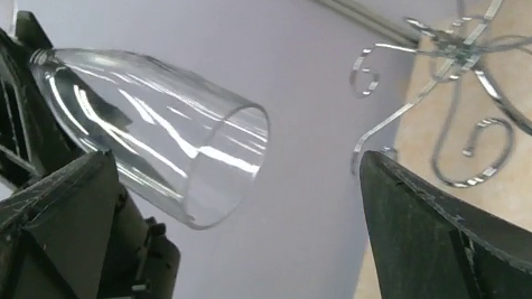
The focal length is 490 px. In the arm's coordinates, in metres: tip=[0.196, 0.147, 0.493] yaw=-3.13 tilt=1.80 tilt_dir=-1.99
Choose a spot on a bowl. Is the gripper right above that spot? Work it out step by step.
Bowl: pixel (154, 128)
Going straight down, the gripper lands: below the picture
Gap right in the picture ≈ -0.062 m
Gap up in the picture ≈ 0.114 m
Picture right, in the arm's axes = (cos(yaw), sin(yaw)) = (cos(-3.13), sin(-3.13)) = (-1.000, -0.012)
Picture up, in the arm's axes = (-sin(yaw), cos(yaw)) = (0.012, -1.000)
Move = gap right * picture right + gap up * picture up = -0.062 * (-1.000, -0.012) + 0.114 * (0.012, -1.000) = (0.063, -0.113) m
New position = tip + move = (0.196, 0.147) + (0.063, -0.113) = (0.259, 0.034) m
Distance to move = sqrt(0.063^2 + (-0.113)^2) = 0.129 m
Lined up (within 0.02 m)? 0.129 >= 0.02, so no
